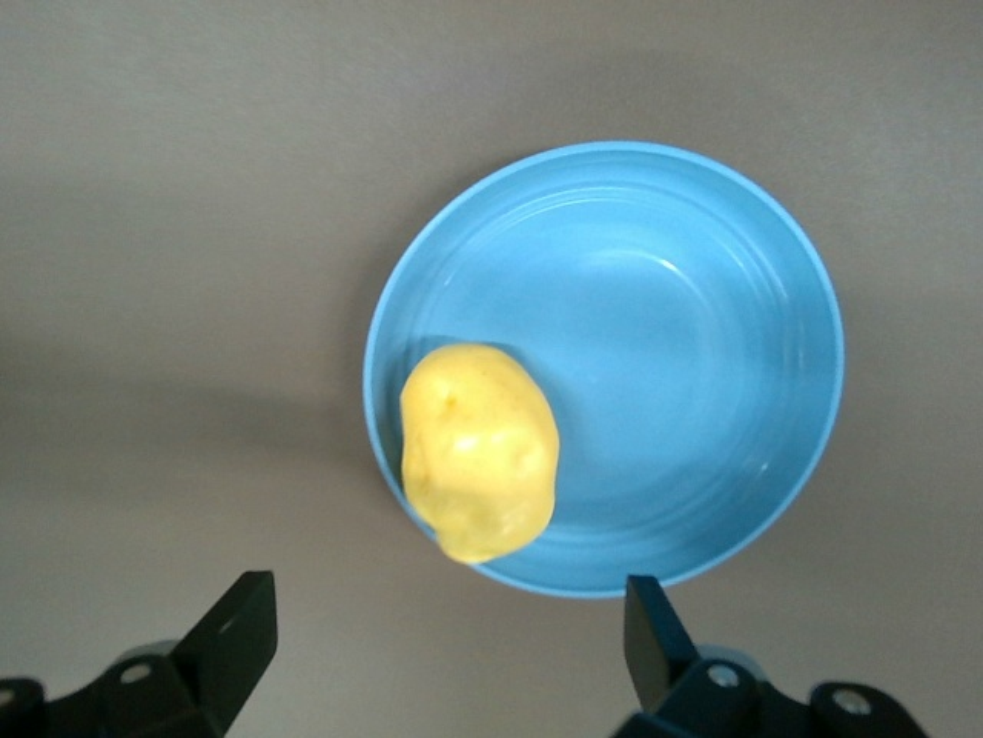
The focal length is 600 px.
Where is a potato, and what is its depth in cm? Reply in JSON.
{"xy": [478, 449], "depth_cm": 22.5}
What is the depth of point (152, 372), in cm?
26.7
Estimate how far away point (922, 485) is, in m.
0.288
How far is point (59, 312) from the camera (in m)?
0.258
